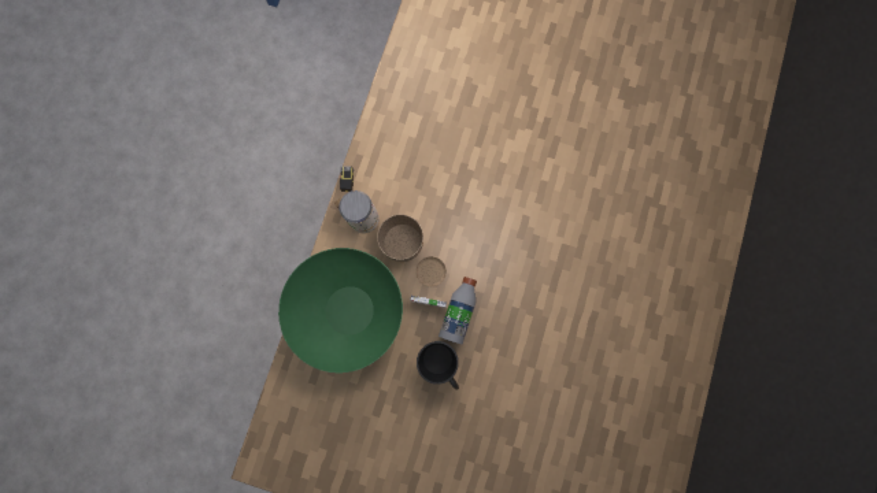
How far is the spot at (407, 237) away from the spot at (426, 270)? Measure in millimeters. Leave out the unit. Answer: 84
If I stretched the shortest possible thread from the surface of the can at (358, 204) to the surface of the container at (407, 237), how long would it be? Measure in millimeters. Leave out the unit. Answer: 22
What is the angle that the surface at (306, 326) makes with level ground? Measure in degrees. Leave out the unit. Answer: 50
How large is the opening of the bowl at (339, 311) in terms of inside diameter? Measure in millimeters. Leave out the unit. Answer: 240
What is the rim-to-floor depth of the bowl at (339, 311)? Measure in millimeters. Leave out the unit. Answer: 99
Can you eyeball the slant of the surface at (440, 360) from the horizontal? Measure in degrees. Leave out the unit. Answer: 0
